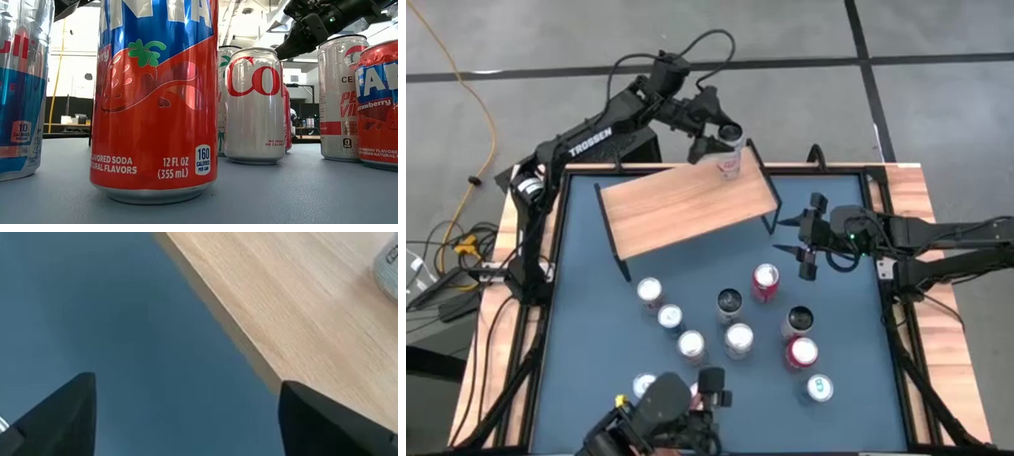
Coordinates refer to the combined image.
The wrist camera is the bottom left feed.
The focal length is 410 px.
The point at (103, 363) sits 0.344 m from the camera.
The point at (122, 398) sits 0.329 m from the camera.
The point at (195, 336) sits 0.401 m from the camera.
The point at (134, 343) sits 0.369 m from the camera.
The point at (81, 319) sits 0.365 m from the camera.
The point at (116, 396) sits 0.328 m from the camera.
